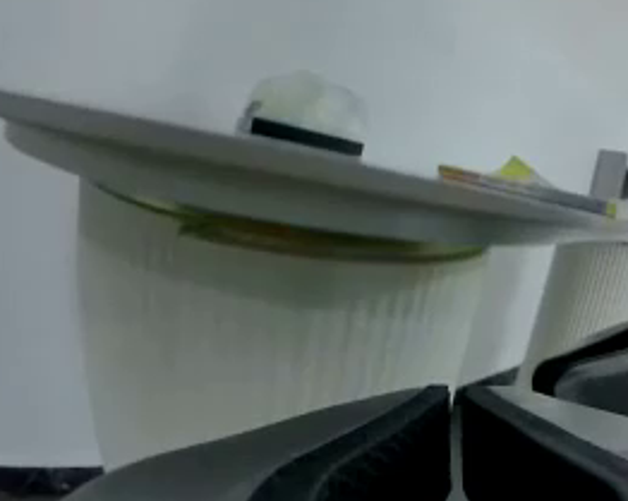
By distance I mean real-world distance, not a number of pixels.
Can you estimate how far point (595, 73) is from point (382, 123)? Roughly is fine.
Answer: It's about 1033 millimeters.
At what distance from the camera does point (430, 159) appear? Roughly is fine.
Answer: Roughly 815 millimeters from the viewpoint.
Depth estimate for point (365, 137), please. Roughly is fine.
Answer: 733 millimeters, roughly.
